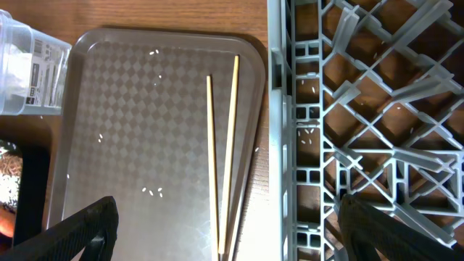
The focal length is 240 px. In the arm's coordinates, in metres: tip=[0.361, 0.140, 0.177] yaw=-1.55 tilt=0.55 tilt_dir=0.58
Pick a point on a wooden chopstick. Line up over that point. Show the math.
Wooden chopstick: at (233, 108)
Going straight down, the gripper lands at: (265, 179)
Error right in the image ≈ -0.055 m
Error up in the image ≈ 0.066 m
Image right, in the arm's axes = (cos(yaw), sin(yaw)) = (cos(-1.55), sin(-1.55)) = (0.021, -1.000)
Image up, in the arm's axes = (-sin(yaw), cos(yaw)) = (1.000, 0.021)
Move = error right * image right + error up * image up = -0.055 * (0.021, -1.000) + 0.066 * (1.000, 0.021) = (0.065, 0.056) m
Target = tip + move = (0.361, 0.140) + (0.065, 0.056) = (0.426, 0.196) m
Length of the move = sqrt(0.065^2 + 0.056^2) = 0.086 m
Lined up already (within 0.02 m)? 0.086 >= 0.02, so no
